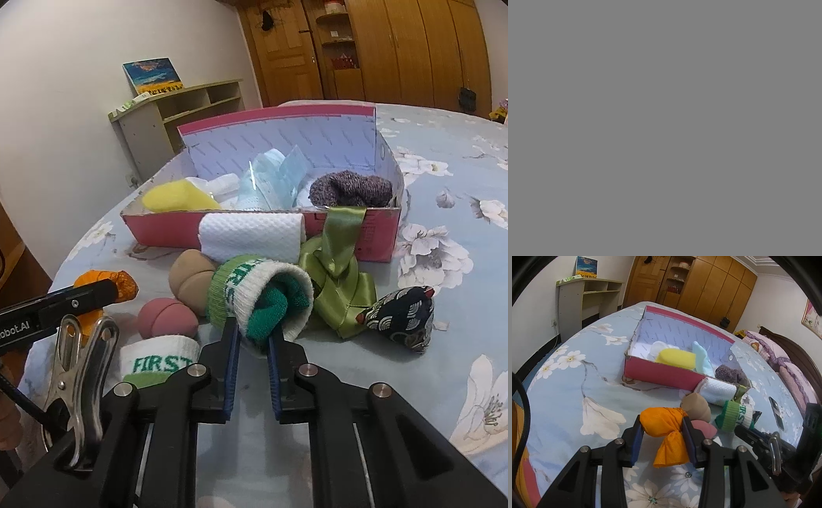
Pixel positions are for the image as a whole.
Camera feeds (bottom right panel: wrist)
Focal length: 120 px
Please check if the yellow sponge at 676,356's width goes beyond 1 centimetre. -> Yep.
When you look at this picture and think about how far things are from the camera, which would you say is nearer, the yellow sponge at 676,356 or the light blue cloth at 702,358? -> The yellow sponge.
